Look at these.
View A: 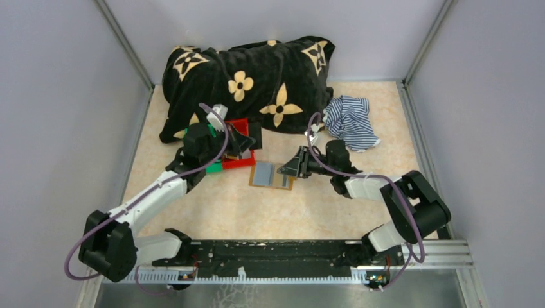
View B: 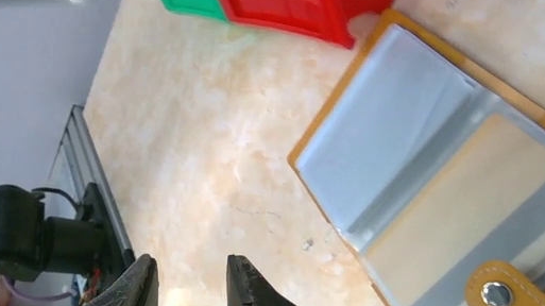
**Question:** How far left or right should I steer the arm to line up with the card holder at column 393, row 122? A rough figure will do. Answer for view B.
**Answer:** 94 mm to the right

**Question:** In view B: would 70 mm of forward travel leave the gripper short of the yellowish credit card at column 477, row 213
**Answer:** No

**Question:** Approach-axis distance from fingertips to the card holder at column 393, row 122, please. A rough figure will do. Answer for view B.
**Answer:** 90 mm

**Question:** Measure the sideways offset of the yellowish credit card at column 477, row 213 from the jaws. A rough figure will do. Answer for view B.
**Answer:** 113 mm to the right

